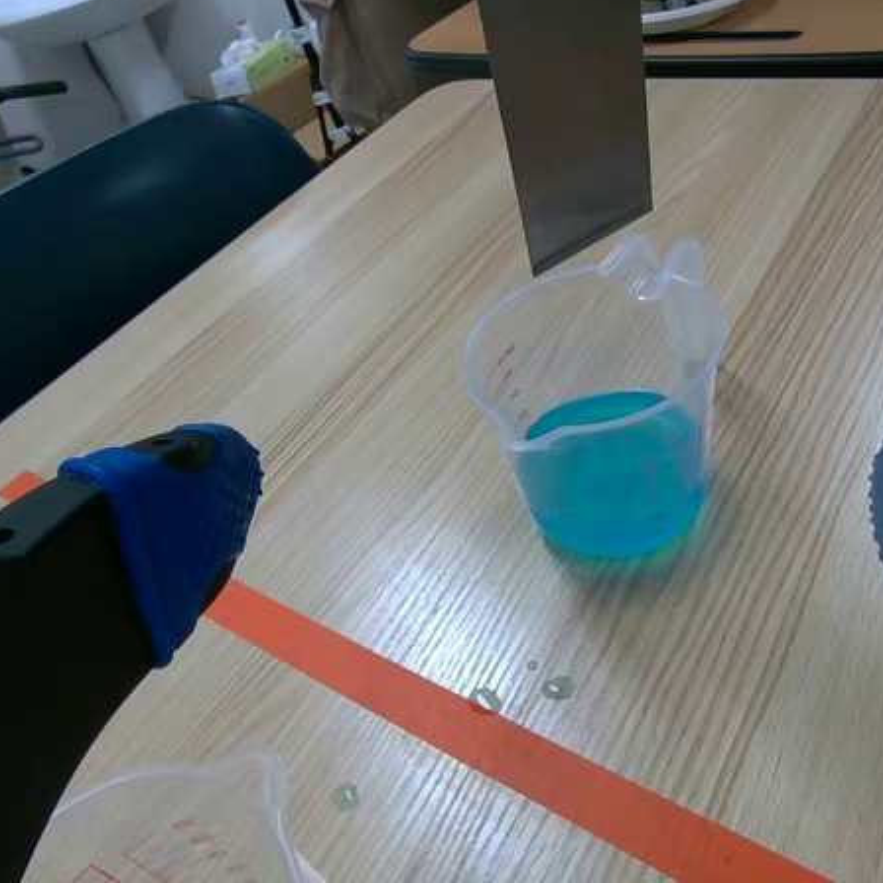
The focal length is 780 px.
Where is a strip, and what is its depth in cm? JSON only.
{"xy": [627, 815], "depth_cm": 24.0}
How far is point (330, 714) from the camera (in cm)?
28.9
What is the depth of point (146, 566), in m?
0.090
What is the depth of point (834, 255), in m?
0.415
